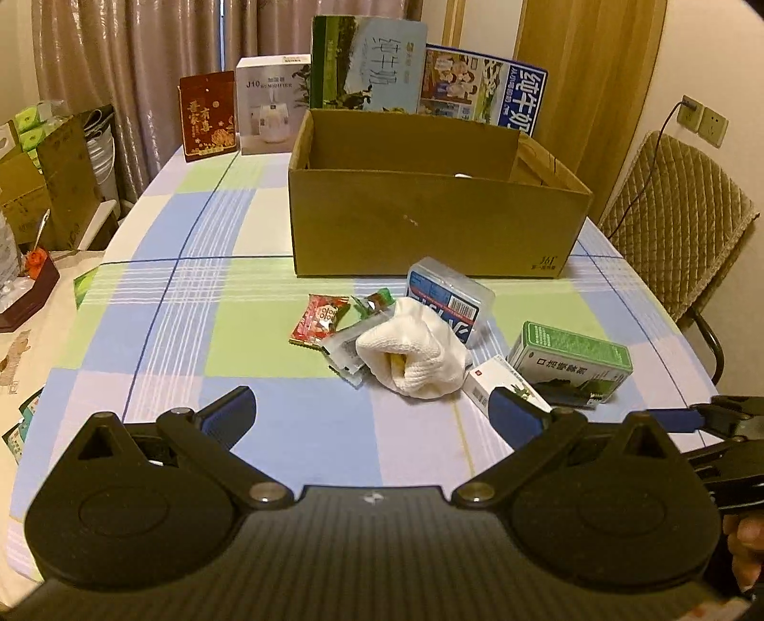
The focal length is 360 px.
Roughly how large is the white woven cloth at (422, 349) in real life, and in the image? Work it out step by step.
Real size ≈ 7.8 cm
Endpoints: (385, 386), (448, 324)
Apparent size = √((448 - 385)² + (386 - 324)²) = 88 px
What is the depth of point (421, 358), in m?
0.262
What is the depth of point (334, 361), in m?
0.302
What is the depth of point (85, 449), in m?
0.061
